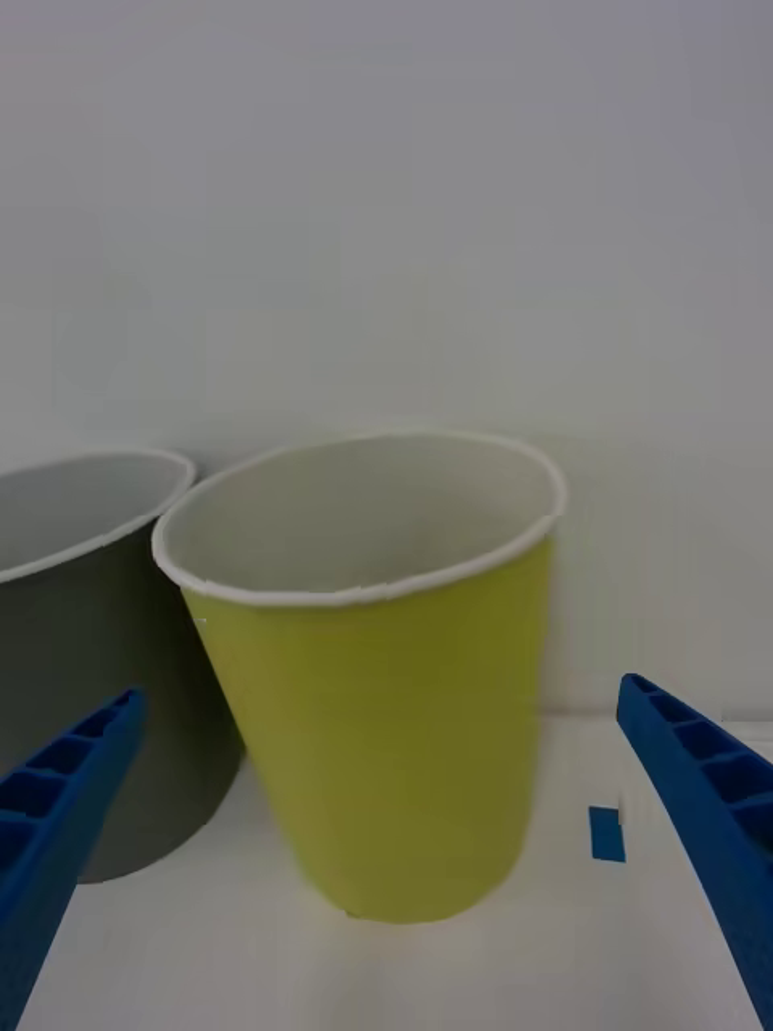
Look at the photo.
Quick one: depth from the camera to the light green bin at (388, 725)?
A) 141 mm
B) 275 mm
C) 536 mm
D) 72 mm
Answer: B)
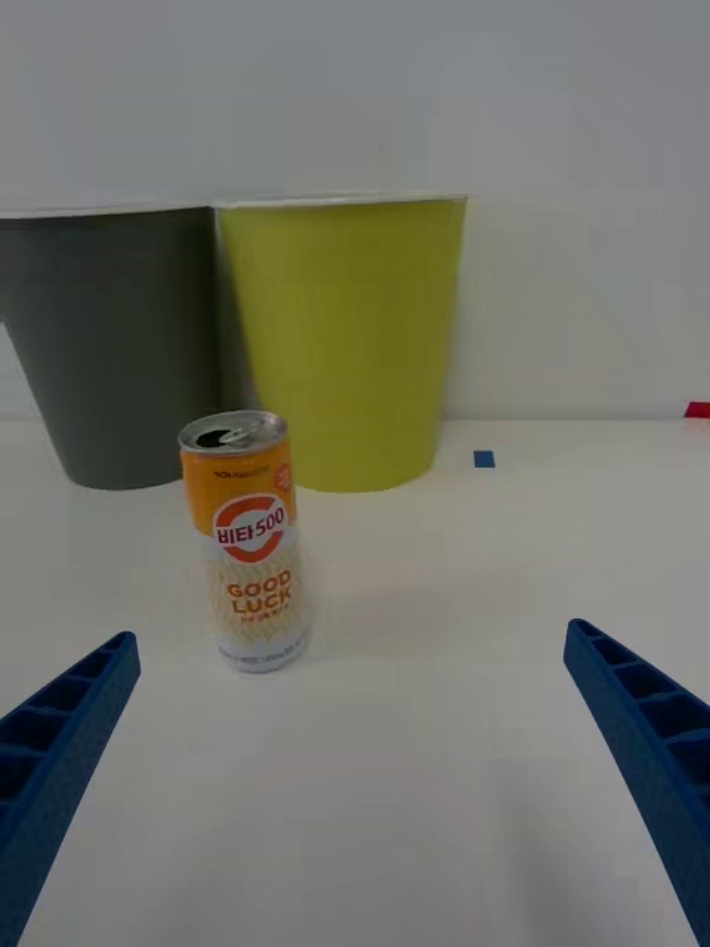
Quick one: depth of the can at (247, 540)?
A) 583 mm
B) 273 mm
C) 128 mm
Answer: B)
